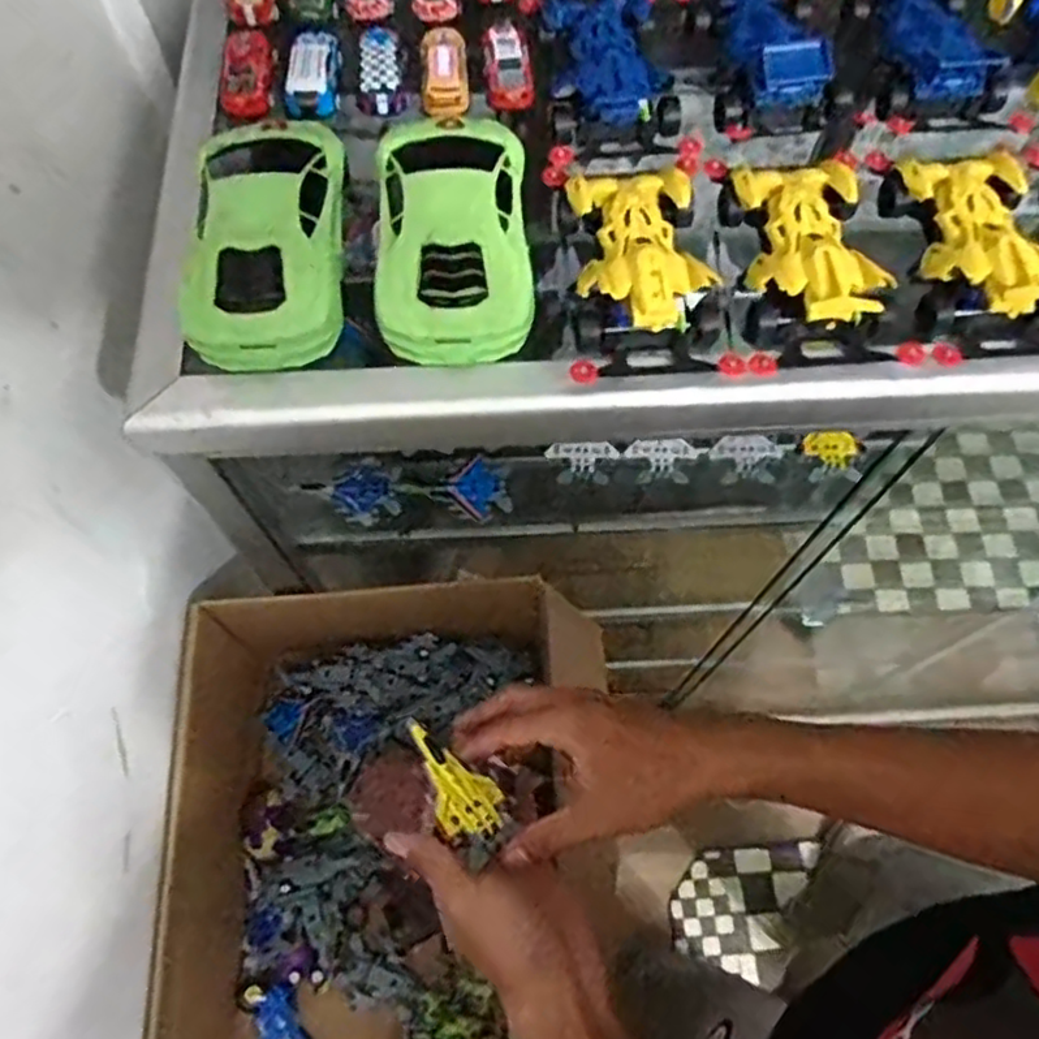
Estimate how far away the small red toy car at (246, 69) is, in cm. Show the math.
Edge pixels: (251, 29), (243, 120)
Actual size ~ 5.5 cm
Size in pixels = sqrt((251 - 243)**2 + (120 - 29)**2) = 91 px
Focal length ~ 800 px
Distance = focal length * actual size / size in pixels = 800 * 5.5 / 91 = 48.4 cm
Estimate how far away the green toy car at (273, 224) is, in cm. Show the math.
Edge pixels: (262, 122), (261, 373)
Actual size ~ 13.3 cm
Size in pixels = sqrt((262 - 261)**2 + (373 - 122)**2) = 251 px
Distance = focal length * actual size / size in pixels = 800 * 13.3 / 251 = 42.4 cm
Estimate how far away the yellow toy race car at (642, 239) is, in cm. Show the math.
Edge pixels: (646, 172), (647, 332)
Actual size ~ 8.4 cm
Size in pixels = sqrt((647 - 646)**2 + (332 - 172)**2) = 160 px
Distance = focal length * actual size / size in pixels = 800 * 8.4 / 160 = 42.0 cm
